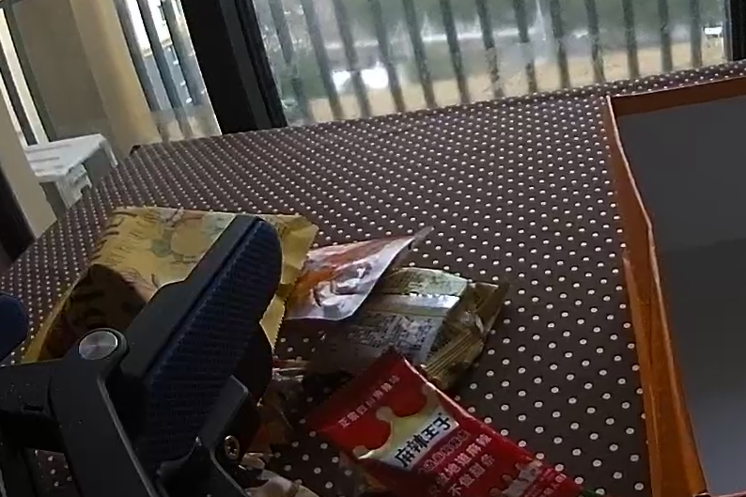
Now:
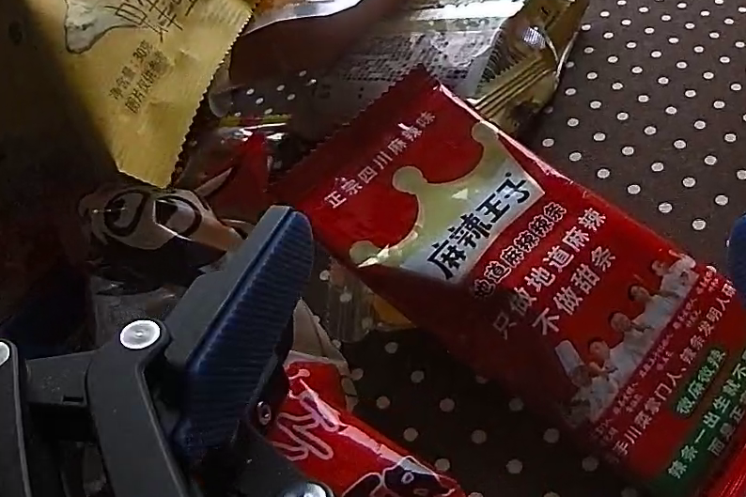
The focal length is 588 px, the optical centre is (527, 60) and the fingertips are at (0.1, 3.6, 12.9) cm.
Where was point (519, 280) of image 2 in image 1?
[442, 469]
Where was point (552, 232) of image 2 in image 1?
[461, 446]
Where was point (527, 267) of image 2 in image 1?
[446, 463]
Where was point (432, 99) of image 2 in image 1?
[399, 367]
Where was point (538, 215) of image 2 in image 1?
[454, 437]
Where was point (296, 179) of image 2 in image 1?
[322, 411]
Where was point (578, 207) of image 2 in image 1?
[476, 433]
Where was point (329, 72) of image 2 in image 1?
[334, 334]
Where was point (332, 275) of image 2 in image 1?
[340, 460]
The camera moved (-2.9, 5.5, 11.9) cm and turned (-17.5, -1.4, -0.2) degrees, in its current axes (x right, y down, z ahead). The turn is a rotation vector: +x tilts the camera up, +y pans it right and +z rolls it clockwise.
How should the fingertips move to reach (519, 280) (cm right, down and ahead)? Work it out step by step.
Match in image 1: (442, 469)
Lens distortion: too large to triangulate
Estimated depth ≈ 12.4 cm
Right of the camera ≈ -0.2 cm
Down from the camera ≈ 4.9 cm
Offset = (right, down, depth) − fingertips = (-0.2, 4.9, 12.4) − (0.1, 3.6, 12.9) = (-0.3, 1.3, -0.5) cm
Between the fingers? maybe
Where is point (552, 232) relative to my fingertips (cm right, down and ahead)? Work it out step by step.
Match in image 1: (461, 446)
Lens distortion: too large to triangulate
Estimated depth ≈ 13.4 cm
Right of the camera = (x − centre x) × depth / focal length = (552 − 527) × 13.4 / 588 = 0.6 cm
Down from the camera = (y − centre y) × depth / focal length = (232 − 60) × 13.4 / 588 = 3.9 cm
Offset = (right, down, depth) − fingertips = (0.6, 3.9, 13.4) − (0.1, 3.6, 12.9) = (0.5, 0.3, 0.5) cm
Between the fingers? yes
